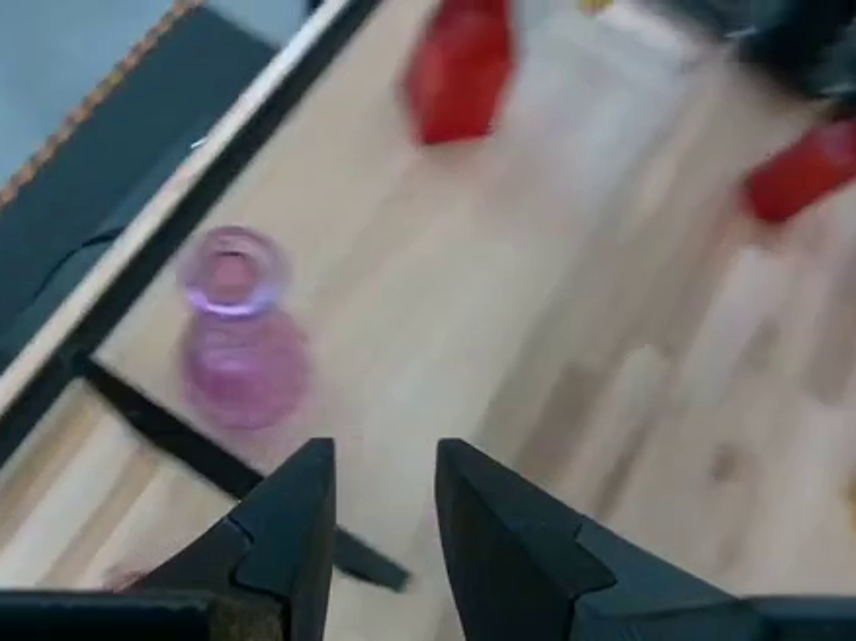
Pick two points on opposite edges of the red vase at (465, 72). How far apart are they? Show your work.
Actual size: about 6.3 cm
Edge pixels: (407, 72), (513, 72)
Size in the image = 513 - 407 = 106 px
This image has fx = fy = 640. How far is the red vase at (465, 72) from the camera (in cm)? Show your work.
Distance from the camera = focal length * actual size / size in the image = 640 * 6.3 / 106 = 38.0 cm
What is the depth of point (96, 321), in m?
0.481
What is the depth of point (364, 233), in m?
0.380
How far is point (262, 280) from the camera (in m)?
0.216
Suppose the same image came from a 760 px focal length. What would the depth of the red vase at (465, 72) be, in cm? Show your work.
Distance from the camera = focal length * actual size / size in the image = 760 * 6.3 / 106 = 45.2 cm
